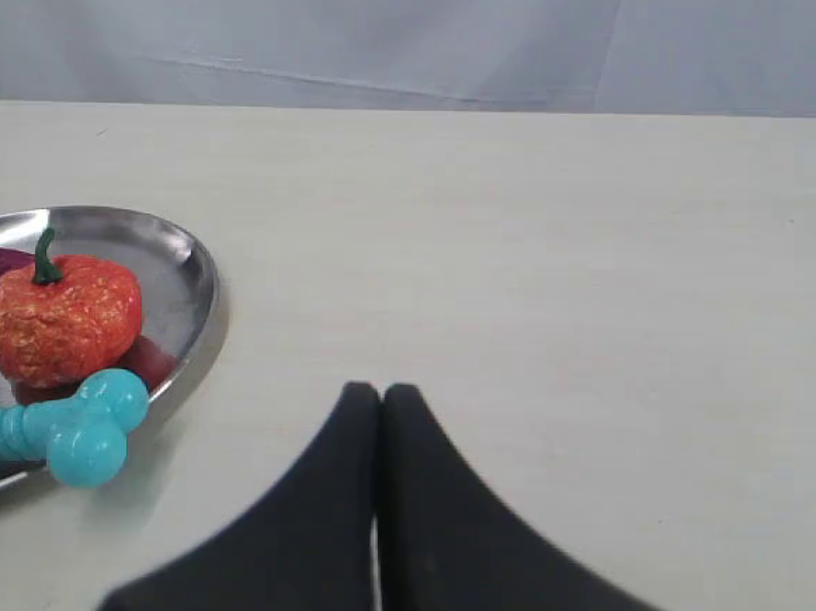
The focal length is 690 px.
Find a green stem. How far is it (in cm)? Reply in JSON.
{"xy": [47, 273], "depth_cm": 37.0}
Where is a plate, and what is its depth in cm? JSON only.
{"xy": [174, 267], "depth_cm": 45.8}
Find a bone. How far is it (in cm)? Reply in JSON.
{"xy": [77, 431], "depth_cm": 29.4}
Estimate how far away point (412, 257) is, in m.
0.47
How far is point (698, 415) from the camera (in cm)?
34.4
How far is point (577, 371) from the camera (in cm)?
37.3
